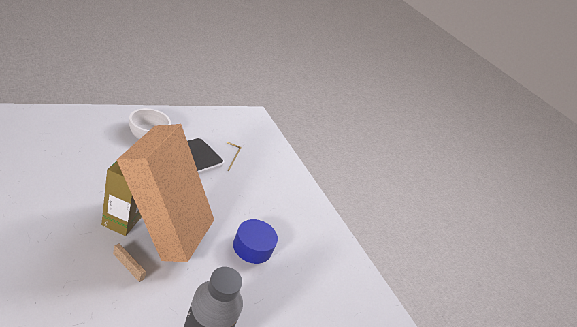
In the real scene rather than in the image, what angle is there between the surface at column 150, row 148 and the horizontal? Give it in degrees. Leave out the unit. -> 30
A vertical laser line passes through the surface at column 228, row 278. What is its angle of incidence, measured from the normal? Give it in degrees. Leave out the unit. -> 0
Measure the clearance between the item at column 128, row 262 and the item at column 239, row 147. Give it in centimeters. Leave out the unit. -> 22.9
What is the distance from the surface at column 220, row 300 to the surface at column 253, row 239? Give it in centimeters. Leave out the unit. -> 17.3
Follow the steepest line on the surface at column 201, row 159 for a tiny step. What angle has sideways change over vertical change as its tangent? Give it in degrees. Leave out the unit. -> 90
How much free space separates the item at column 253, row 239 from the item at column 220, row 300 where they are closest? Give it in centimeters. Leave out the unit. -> 10.2
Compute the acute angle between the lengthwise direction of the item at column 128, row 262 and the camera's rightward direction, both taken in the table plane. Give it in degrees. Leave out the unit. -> 39
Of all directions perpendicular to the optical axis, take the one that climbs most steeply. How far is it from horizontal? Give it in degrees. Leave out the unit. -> 55
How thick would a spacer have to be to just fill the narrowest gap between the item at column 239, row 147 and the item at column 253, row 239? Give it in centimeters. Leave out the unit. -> 12.7
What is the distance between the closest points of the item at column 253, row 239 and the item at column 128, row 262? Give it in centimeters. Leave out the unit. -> 12.3
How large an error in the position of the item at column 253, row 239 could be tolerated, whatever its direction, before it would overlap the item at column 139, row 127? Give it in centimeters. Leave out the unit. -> 20.8
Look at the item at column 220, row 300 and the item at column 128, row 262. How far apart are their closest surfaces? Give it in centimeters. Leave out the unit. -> 7.6
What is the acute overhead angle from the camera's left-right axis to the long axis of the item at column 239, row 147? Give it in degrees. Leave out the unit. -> 79
